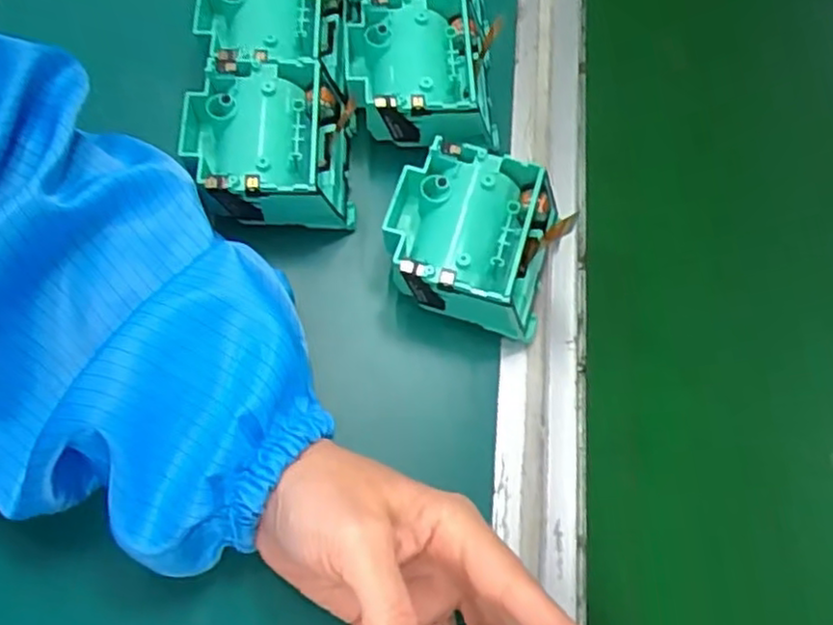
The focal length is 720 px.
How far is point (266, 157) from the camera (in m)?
0.340
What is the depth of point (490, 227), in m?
0.323
